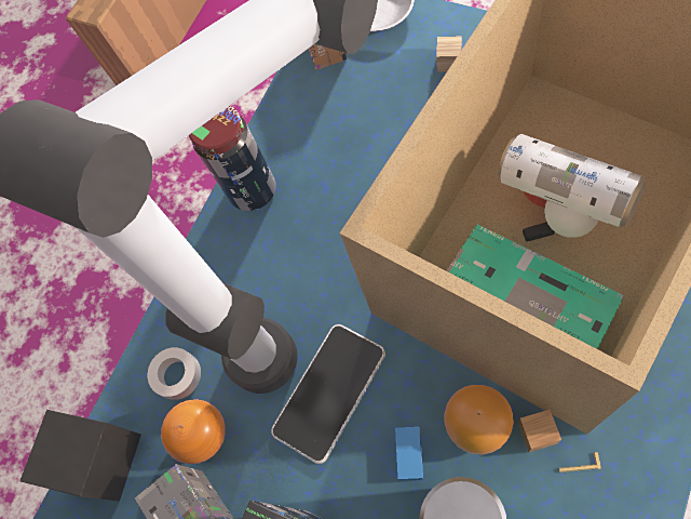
Input: Give me the depth of the spot at pixel (55,49). (Unit: mm)
Output: 2041 millimetres
Input: Give me the depth of the can seen at (571,180). (Unit: mm)
Output: 646 millimetres
Input: Give me the depth of the block seen at (408,453). (Unit: mm)
Output: 687 millimetres
Input: Give me the depth of the plug seen at (538,231). (Unit: mm)
Output: 760 millimetres
Input: Give me the depth of the spot at pixel (582,231). (Unit: mm)
Output: 702 millimetres
Input: Give me the depth of the spot at pixel (648,151). (Unit: mm)
Output: 789 millimetres
Input: Find the depth of the spot at pixel (491,142). (Unit: mm)
Output: 826 millimetres
